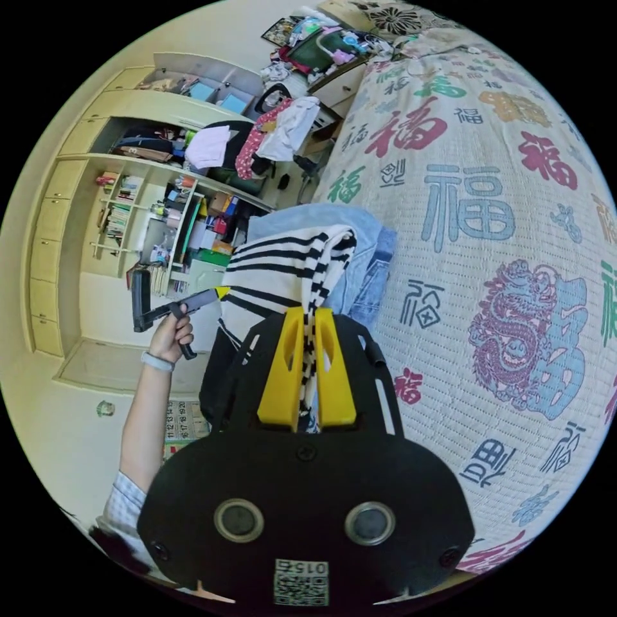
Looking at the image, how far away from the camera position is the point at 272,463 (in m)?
0.042

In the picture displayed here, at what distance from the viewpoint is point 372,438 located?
47 millimetres

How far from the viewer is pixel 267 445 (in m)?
0.046

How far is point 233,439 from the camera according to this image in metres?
0.046

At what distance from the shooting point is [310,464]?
41 millimetres

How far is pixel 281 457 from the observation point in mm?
43

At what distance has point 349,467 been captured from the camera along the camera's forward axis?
0.133ft

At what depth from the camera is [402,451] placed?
43mm

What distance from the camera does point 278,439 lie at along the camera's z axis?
0.048 metres
